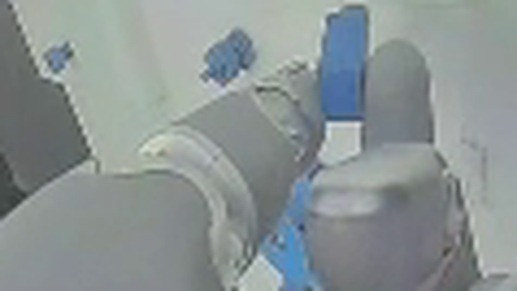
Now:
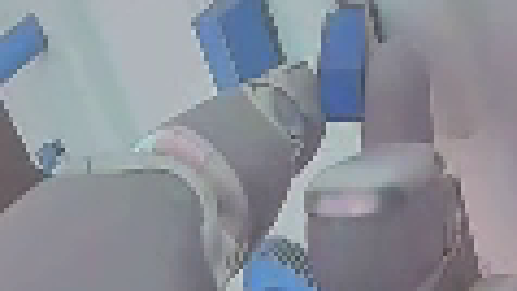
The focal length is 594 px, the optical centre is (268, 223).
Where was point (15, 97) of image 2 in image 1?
out of view
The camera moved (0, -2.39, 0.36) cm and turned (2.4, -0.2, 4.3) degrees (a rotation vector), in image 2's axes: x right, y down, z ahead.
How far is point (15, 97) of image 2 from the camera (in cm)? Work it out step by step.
Same point in image 1: out of view, so can't triangulate
Depth ≈ 34.5 cm
